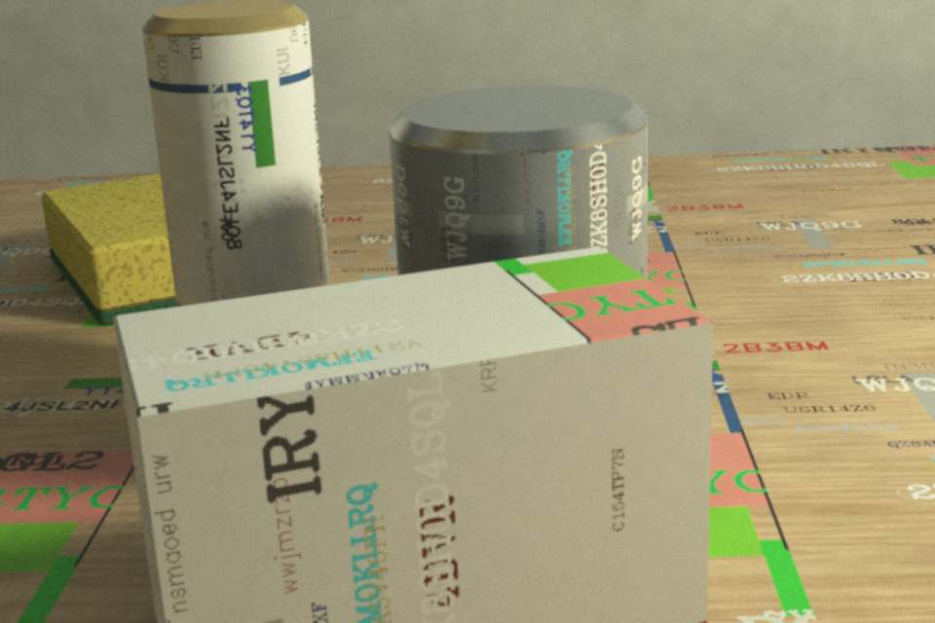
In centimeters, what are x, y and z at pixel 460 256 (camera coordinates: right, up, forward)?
(-0.2, 1.5, 36.5)

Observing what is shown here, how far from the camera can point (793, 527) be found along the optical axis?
14.61 inches

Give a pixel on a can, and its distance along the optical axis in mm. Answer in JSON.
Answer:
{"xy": [237, 148], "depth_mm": 423}

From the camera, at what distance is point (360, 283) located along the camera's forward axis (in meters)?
0.33

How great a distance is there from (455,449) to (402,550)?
25 millimetres

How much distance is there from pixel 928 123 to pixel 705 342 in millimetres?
750

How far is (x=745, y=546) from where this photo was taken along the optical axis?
36.2 centimetres

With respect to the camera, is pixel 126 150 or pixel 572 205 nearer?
pixel 572 205

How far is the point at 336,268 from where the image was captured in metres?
0.61

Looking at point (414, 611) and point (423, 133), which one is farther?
point (423, 133)

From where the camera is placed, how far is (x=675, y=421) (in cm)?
30.4

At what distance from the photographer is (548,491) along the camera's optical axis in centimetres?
29.9

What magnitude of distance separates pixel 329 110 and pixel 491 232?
2.142ft

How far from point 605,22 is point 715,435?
589 millimetres

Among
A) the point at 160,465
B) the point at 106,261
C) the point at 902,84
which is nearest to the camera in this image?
the point at 160,465

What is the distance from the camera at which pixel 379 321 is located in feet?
1.01

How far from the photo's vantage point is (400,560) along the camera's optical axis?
0.960ft

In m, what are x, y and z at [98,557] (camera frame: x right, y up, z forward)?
(-0.102, -0.068, 0.372)
